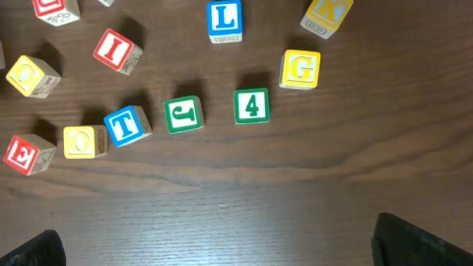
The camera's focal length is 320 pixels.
[request] Quick check: width of the wooden block at (29,157)? In centimetres, please.
[reply] 4.2
